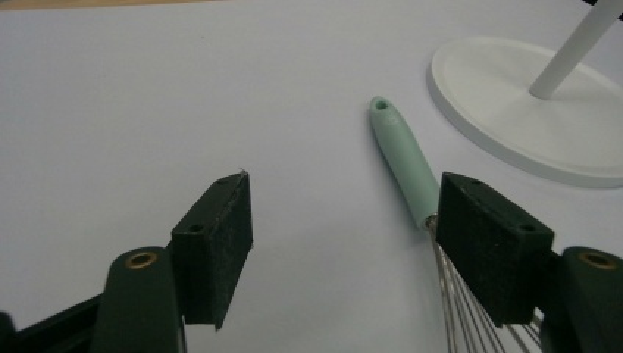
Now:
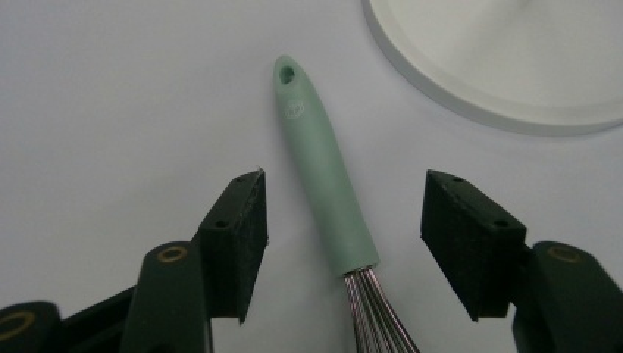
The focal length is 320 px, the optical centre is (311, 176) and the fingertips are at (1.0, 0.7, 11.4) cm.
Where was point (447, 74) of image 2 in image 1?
[490, 130]
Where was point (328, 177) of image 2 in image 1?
[415, 159]
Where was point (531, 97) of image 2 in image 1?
[551, 154]
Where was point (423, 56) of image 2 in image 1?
[473, 116]
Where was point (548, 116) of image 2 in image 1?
[565, 167]
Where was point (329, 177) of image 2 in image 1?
[416, 159]
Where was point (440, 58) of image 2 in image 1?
[484, 120]
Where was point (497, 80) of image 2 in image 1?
[525, 140]
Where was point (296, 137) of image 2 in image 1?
[390, 136]
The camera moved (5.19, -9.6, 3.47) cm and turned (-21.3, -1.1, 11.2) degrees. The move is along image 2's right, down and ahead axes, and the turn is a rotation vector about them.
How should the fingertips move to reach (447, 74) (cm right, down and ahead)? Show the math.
In image 1: (490, 130)
Lens distortion: small
With the camera's turn undone = (490, 130) rotated by (21.3, 1.1, -11.2) degrees = (501, -49)
Disparity in y = -49 - 74 = -123 px
Pixels from centre = -49 - 176 = -225 px
Depth = (focal length * move down - pixels from centre * move ahead) / disparity = (320 * (-9.6) - (-225) * 3.47) / (-123) = (-3072 - (-780.75)) / (-123) = -2291.25 / (-123) = 18.6 cm
Right of the camera = (x - centre x) * depth / focal length = (447 - 311) * 18.6 / 320 = 7.9 cm
Down from the camera = (y - centre y) * depth / focal length = (74 - 176) * 18.6 / 320 = -5.9 cm
From the fingertips = (right, down, depth) - fingertips = (7.9, -5.9, 18.6) - (1.0, 0.7, 11.4) = (6.9, -6.6, 7.2) cm
Between the fingers? no
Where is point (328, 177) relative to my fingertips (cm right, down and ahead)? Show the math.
In image 1: (415, 159)
Lens distortion: small
With the camera's turn undone = (415, 159) rotated by (21.3, 1.1, -11.2) degrees = (415, 7)
Disparity in y = 7 - 177 = -170 px
Pixels from centre = 7 - 176 = -169 px
Depth = (focal length * move down - pixels from centre * move ahead) / disparity = (320 * (-9.6) - (-169) * 3.47) / (-170) = (-3072 - (-586.43)) / (-170) = -2485.57 / (-170) = 14.6 cm
Right of the camera = (x - centre x) * depth / focal length = (328 - 311) * 14.6 / 320 = 0.8 cm
Down from the camera = (y - centre y) * depth / focal length = (177 - 176) * 14.6 / 320 = 0.0 cm
From the fingertips = (right, down, depth) - fingertips = (0.8, 0.0, 14.6) - (1.0, 0.7, 11.4) = (-0.2, -0.7, 3.2) cm
Between the fingers? no
